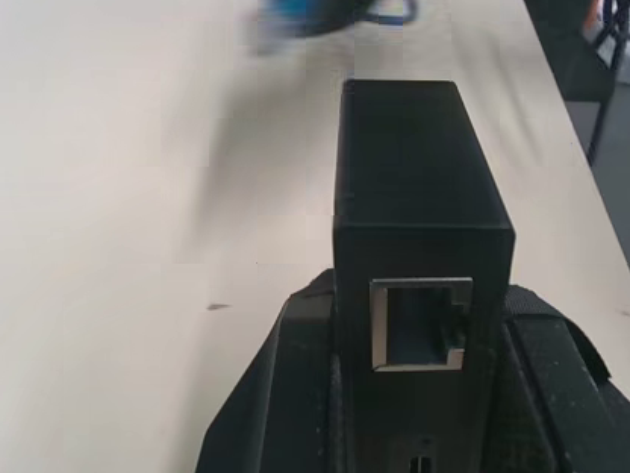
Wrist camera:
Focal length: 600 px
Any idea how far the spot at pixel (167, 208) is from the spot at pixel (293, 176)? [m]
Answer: about 0.056m
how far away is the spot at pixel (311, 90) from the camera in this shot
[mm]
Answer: about 311mm
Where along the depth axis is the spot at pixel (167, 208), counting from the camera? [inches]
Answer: about 9.0in
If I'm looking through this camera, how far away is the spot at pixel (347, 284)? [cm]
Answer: about 7.0cm
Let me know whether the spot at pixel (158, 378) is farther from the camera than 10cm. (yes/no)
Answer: yes
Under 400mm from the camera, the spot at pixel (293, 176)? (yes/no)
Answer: yes
